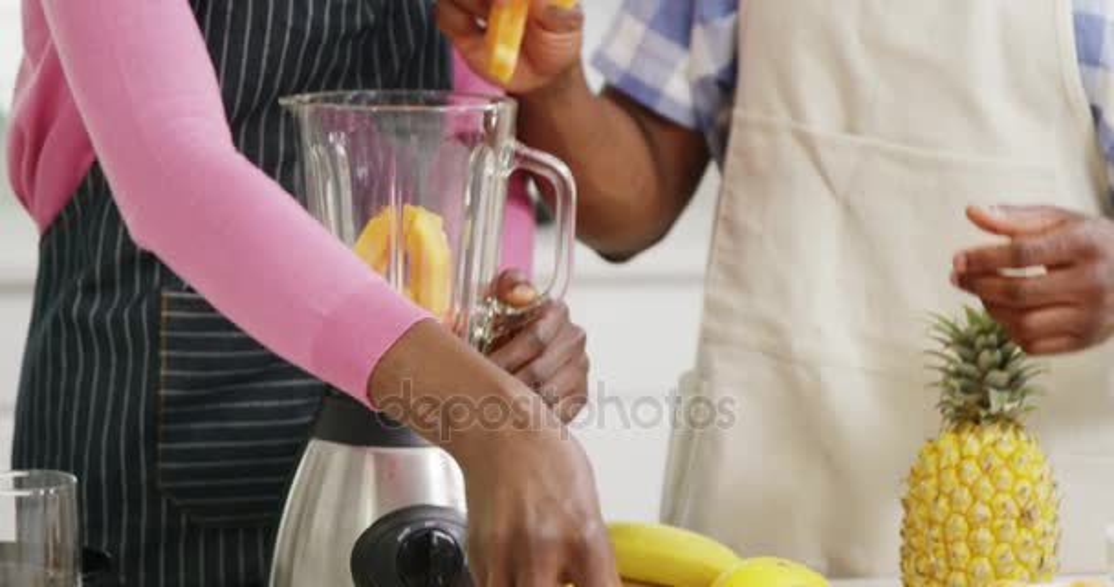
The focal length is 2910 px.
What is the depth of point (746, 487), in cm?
293.4
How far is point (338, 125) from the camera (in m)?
2.313
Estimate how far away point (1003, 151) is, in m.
2.808
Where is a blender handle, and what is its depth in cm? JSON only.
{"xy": [559, 215], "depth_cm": 241.1}
